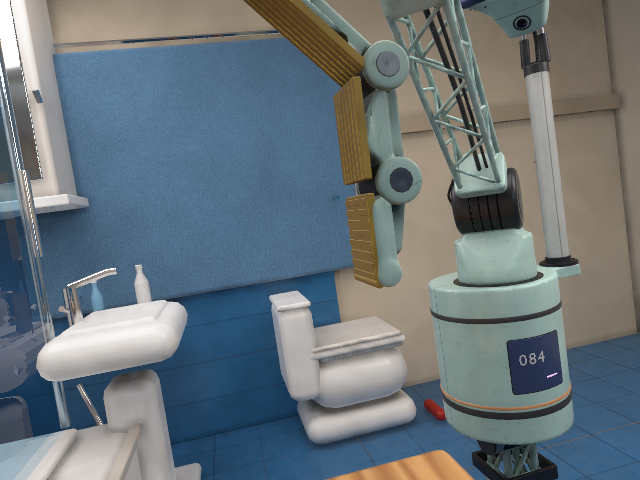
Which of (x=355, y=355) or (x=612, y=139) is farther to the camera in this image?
(x=612, y=139)

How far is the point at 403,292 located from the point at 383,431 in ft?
2.92

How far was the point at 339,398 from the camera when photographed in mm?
2428

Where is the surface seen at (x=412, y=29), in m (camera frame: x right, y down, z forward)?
(0.151, -0.344, 0.765)

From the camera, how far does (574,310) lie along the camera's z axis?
3311 mm

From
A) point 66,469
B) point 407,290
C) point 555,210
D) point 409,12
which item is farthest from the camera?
point 407,290

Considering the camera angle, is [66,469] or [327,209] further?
[327,209]

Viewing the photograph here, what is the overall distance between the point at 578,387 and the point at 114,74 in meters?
3.13

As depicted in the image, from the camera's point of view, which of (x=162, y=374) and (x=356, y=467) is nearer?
(x=356, y=467)

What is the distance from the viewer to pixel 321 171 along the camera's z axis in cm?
277.5

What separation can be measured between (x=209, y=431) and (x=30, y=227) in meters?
1.56

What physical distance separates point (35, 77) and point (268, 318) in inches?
67.62

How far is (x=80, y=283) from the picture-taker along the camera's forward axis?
6.590 feet

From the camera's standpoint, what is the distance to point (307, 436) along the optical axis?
2.58 metres

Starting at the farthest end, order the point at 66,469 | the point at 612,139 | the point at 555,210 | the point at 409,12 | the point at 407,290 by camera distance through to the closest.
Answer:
1. the point at 612,139
2. the point at 407,290
3. the point at 66,469
4. the point at 555,210
5. the point at 409,12

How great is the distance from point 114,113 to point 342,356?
5.869 ft

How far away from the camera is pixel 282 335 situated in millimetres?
2391

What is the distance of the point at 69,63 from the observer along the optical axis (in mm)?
2478

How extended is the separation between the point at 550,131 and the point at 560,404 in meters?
0.63

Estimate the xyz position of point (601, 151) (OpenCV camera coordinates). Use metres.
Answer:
(1.997, -0.628, 3.317)

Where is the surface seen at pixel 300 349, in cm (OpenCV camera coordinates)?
(-9.9, 55.8, 238.4)

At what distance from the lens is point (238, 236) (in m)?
2.69

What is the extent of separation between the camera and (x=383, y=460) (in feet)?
7.32
